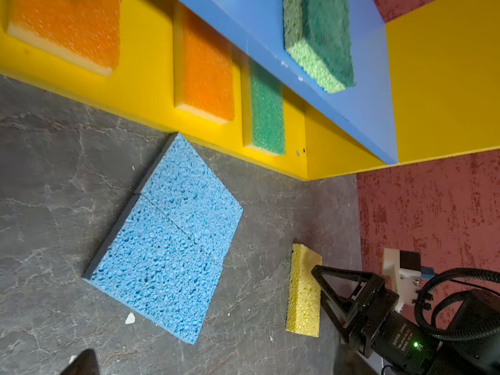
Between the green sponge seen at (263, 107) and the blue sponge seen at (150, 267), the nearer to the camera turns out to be the blue sponge.
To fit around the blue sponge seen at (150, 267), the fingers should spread 76mm.
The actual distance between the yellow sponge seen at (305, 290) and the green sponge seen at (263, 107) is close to 262mm.
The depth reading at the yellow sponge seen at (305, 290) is 436mm.
